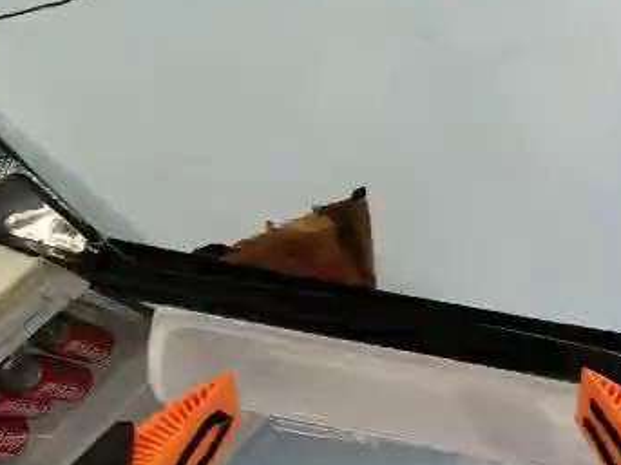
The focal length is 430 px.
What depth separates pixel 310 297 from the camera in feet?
1.040

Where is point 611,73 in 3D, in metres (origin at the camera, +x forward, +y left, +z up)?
(1.344, -0.994, 0.540)

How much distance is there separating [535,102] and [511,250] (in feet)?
1.780

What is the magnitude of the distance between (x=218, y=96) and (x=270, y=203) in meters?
0.446

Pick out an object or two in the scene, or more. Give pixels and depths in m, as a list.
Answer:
- cans (42, 379): 0.629 m

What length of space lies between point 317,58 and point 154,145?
0.592 m

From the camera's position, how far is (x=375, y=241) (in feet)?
3.965

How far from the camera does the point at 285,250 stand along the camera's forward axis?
0.931 m

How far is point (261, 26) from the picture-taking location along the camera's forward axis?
65.73 inches

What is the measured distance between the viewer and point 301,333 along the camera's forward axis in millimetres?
318

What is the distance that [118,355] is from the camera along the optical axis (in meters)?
0.721

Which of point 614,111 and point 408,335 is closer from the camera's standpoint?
point 408,335

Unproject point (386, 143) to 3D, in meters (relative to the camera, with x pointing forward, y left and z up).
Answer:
(1.355, -0.236, 0.269)

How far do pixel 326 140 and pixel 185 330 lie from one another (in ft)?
3.664

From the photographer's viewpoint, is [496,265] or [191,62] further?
[191,62]

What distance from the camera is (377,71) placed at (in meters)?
1.496

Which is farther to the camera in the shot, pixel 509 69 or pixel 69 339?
pixel 509 69

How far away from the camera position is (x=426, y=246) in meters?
1.173
